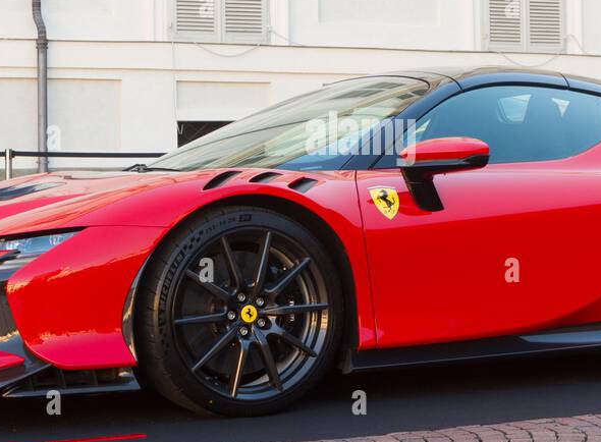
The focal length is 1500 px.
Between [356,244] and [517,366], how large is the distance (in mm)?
1511

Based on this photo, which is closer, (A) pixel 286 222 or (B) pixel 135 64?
(A) pixel 286 222

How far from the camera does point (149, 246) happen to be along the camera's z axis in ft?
15.8

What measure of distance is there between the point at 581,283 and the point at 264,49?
13.6 m

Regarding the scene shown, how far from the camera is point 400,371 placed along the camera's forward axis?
6.25m

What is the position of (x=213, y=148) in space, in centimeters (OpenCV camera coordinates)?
(-34, -28, 586)

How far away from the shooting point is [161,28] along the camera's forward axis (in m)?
18.3

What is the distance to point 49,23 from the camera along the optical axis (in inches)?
703

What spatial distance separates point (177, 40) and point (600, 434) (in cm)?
1414

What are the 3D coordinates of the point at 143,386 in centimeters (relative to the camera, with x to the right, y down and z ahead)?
(-55, 58, 527)

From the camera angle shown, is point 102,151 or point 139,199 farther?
point 102,151

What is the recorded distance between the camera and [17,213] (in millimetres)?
5023

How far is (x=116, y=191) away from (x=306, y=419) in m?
0.99

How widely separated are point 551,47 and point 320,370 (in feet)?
52.2

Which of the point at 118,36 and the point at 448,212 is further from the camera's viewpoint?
the point at 118,36

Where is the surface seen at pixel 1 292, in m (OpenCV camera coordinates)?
(-0.91, 0.22, 4.64)

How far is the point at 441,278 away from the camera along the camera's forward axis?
5.25 m

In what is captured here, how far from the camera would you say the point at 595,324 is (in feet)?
18.3

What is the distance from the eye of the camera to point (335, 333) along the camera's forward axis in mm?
5127

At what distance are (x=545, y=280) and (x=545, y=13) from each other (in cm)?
1549

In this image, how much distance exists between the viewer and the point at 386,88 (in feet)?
19.3
